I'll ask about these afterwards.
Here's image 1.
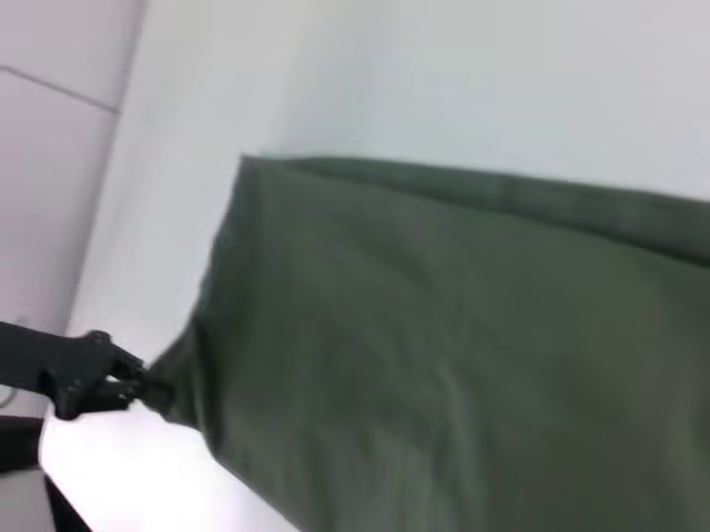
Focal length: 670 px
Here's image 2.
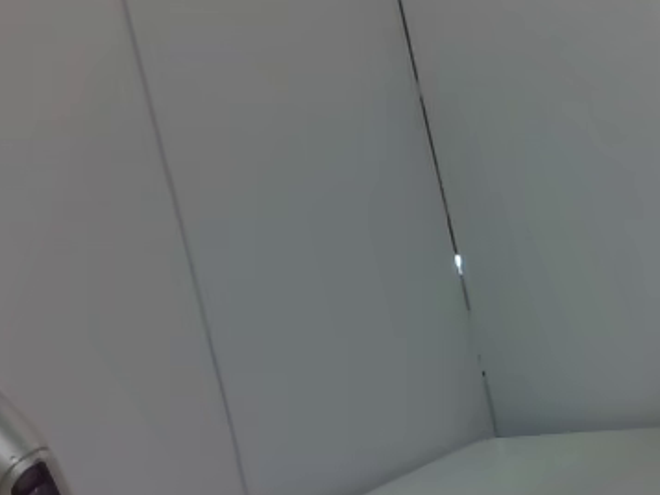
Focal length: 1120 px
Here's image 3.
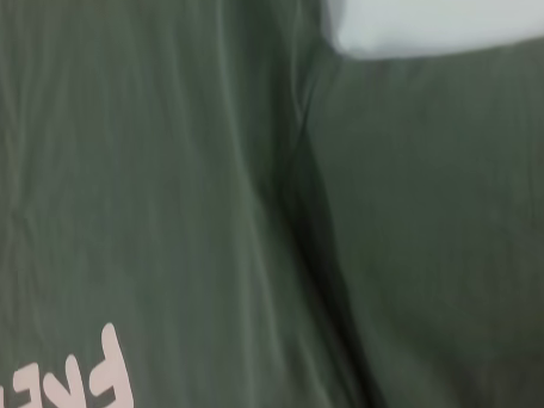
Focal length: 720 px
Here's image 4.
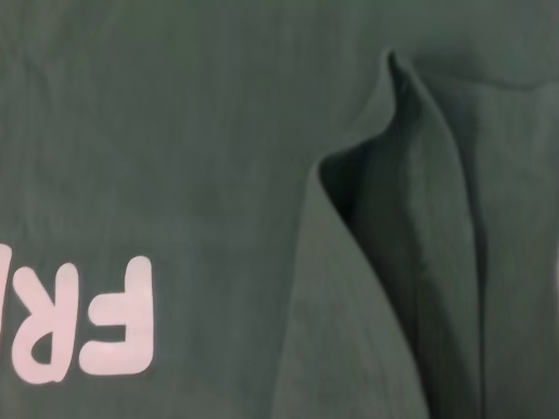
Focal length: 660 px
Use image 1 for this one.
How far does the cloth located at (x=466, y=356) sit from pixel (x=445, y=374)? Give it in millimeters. Roughly 17 millimeters.
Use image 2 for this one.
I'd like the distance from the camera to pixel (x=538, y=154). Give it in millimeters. Close to 1285 millimeters.
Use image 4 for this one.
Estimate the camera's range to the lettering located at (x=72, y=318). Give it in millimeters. 276 millimeters from the camera.
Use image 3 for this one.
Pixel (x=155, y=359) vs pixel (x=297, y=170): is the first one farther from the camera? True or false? True.
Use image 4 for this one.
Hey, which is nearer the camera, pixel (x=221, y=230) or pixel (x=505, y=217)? Pixel (x=505, y=217) sits closer.
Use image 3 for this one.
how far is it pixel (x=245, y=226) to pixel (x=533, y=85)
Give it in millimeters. About 119 millimeters.
